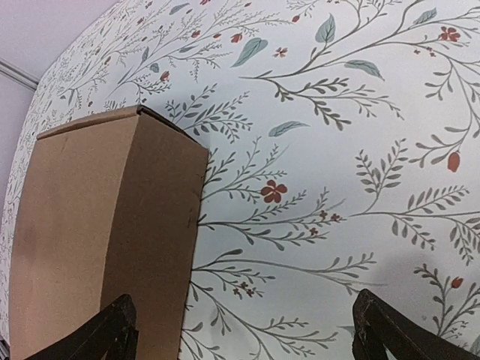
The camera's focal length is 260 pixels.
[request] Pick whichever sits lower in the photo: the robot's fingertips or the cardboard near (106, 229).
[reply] the robot's fingertips
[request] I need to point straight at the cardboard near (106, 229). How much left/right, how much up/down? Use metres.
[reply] left by 0.06 m, up by 0.02 m
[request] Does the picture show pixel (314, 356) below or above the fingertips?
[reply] below
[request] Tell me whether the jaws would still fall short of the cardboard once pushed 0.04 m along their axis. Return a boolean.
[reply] false
